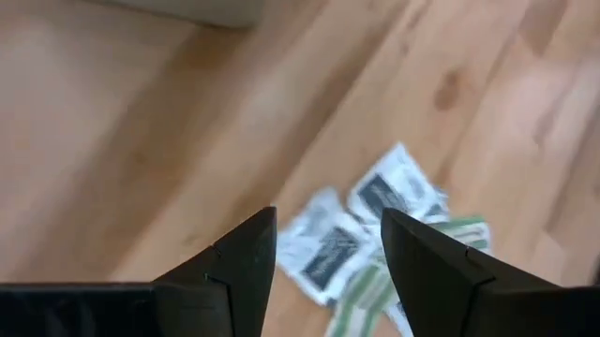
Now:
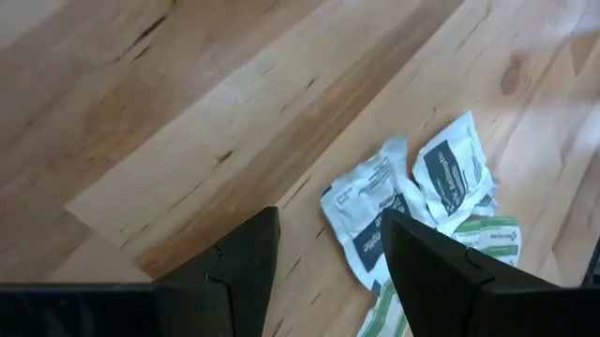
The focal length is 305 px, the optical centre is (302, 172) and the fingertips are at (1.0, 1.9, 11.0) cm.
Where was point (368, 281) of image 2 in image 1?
[323, 299]
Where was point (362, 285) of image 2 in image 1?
[317, 304]
